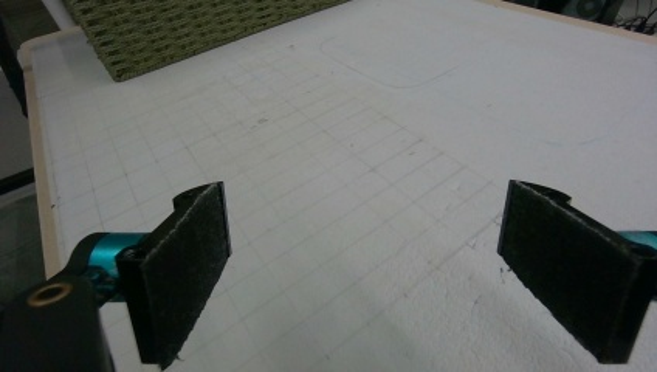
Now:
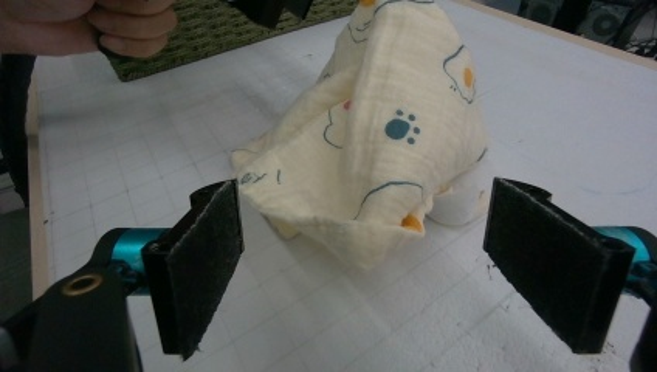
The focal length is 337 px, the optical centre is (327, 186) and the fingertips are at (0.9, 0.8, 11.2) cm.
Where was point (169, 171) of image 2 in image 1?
[164, 155]
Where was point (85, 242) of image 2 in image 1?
[90, 221]
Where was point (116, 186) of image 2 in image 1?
[116, 172]
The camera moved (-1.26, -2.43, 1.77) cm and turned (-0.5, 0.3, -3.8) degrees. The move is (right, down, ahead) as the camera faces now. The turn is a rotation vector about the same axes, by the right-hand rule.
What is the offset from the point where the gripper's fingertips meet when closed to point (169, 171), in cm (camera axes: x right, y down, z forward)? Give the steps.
Match in image 1: (164, 155)
Lens distortion: small
With the camera's turn undone = (164, 155) rotated by (0.5, -0.3, 3.8) degrees = (164, 141)
Disparity in y = 141 - 171 = -30 px
Pixels from centre = 141 - 186 = -45 px
Depth = (focal length × move down - pixels from centre × move ahead) / disparity = (337 × (-2.43) - (-45) × 1.77) / (-30) = (-818.91 - (-79.65)) / (-30) = -739.26 / (-30) = 24.6 cm
Right of the camera = (x - centre x) × depth / focal length = (169 - 327) × 24.6 / 337 = -11.5 cm
Down from the camera = (y - centre y) × depth / focal length = (171 - 186) × 24.6 / 337 = -1.1 cm
Offset = (right, down, depth) - fingertips = (-11.5, -1.1, 24.6) - (0.9, 0.8, 11.2) = (-12.4, -1.9, 13.4) cm
Is that point where the fingertips would close? no
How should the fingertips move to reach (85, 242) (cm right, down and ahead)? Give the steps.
Match in image 1: (90, 221)
Lens distortion: small
With the camera's turn undone = (90, 221) rotated by (0.5, -0.3, 3.8) degrees = (86, 202)
Disparity in y = 202 - 242 = -40 px
Pixels from centre = 202 - 186 = 16 px
Depth = (focal length × move down - pixels from centre × move ahead) / disparity = (337 × (-2.43) - 16 × 1.77) / (-40) = (-818.91 - 28.32) / (-40) = -847.23 / (-40) = 21.2 cm
Right of the camera = (x - centre x) × depth / focal length = (85 - 327) × 21.2 / 337 = -15.2 cm
Down from the camera = (y - centre y) × depth / focal length = (242 - 186) × 21.2 / 337 = 3.5 cm
Offset = (right, down, depth) - fingertips = (-15.2, 3.5, 21.2) - (0.9, 0.8, 11.2) = (-16.1, 2.7, 10.0) cm
Is that point where the fingertips would close? no
